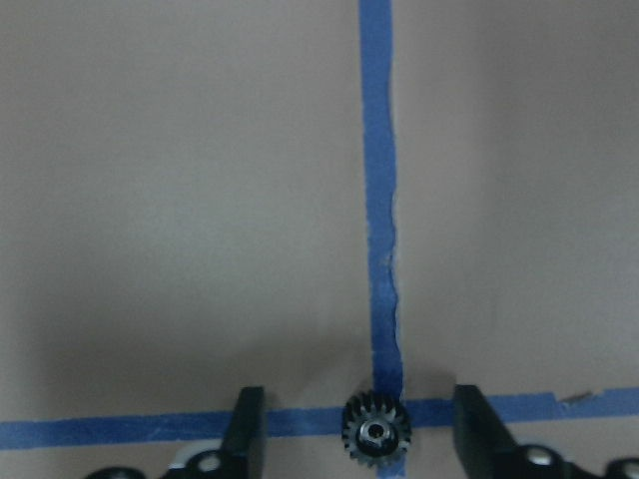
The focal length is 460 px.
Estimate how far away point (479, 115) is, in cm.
14.4
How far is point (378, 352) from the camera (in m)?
0.153
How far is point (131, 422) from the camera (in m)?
0.156
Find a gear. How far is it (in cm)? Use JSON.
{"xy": [375, 423], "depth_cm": 14.9}
